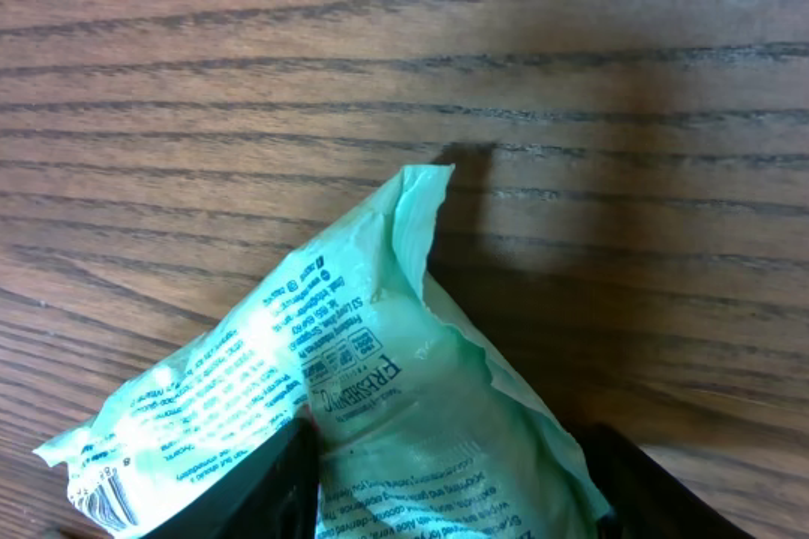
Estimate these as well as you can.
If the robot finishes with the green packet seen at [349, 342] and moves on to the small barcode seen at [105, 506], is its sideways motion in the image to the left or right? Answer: left
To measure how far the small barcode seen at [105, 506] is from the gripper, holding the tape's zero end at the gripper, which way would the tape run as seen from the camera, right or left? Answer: left
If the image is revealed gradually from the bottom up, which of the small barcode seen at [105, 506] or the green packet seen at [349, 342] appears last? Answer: the green packet
